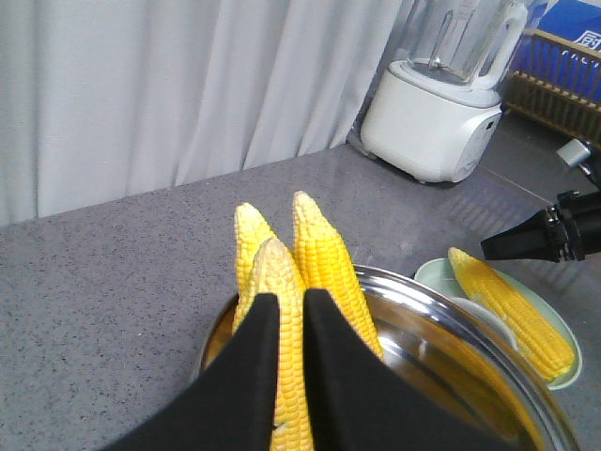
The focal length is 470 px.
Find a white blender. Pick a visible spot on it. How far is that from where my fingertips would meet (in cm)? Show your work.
Where the fingertips would meet: at (290, 323), depth ≈ 12.0 cm
White blender: at (433, 116), depth ≈ 79.0 cm
Forward = object depth − fingertip depth = 79.0 − 12.0 = 67.0 cm
Right of the fingertips ≈ 24.2 cm
Down from the fingertips ≈ -18.2 cm
Distance = √(forward² + right² + down²) = √(67.0² + 24.2² + (-18.2)²) = 73.5 cm
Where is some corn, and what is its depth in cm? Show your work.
Pixel: (547, 351)
Edges: (452, 248), (565, 371)
Size in the image = √((565 − 452)² + (371 − 248)²) = 167 px
True size ≈ 19.4 cm
Distance from the camera = focal length × true size ÷ size in the image = 470 × 19.4 ÷ 167 = 54.6 cm
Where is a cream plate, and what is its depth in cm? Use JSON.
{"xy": [435, 274], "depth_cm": 62.9}
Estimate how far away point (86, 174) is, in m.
0.537
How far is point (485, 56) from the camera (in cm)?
82.1
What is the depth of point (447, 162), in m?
0.814
